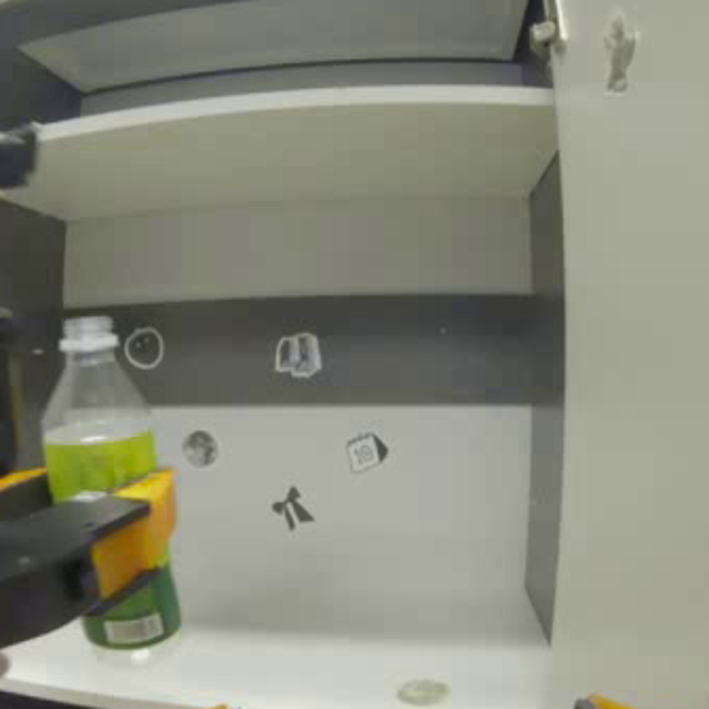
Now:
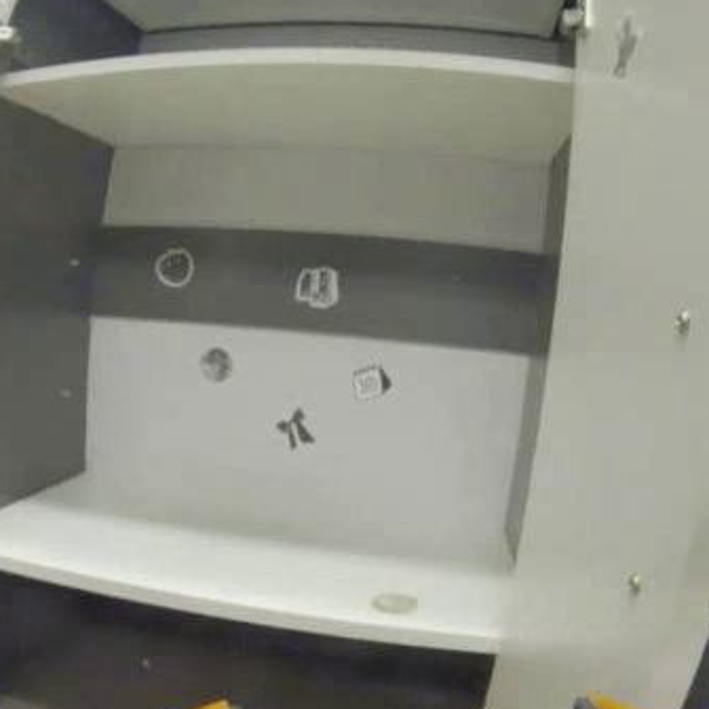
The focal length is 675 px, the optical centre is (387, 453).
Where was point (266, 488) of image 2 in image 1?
[270, 582]
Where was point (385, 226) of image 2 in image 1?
[362, 282]
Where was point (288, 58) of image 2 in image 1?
[237, 106]
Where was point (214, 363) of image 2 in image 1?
[197, 447]
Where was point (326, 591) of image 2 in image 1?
[351, 689]
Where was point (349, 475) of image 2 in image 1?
[355, 557]
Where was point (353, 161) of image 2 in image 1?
[320, 214]
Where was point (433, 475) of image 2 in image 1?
[447, 542]
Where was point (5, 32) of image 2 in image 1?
out of view
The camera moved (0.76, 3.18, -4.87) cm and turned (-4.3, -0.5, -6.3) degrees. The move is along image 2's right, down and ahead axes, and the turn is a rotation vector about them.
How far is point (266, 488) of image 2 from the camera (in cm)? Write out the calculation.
Same point in image 1: (270, 582)
Lens distortion: too large to triangulate
Estimated depth ~ 79.1 cm
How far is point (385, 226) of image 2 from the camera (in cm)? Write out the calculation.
Same point in image 1: (362, 282)
Lens distortion: too large to triangulate
Estimated depth ~ 70.6 cm
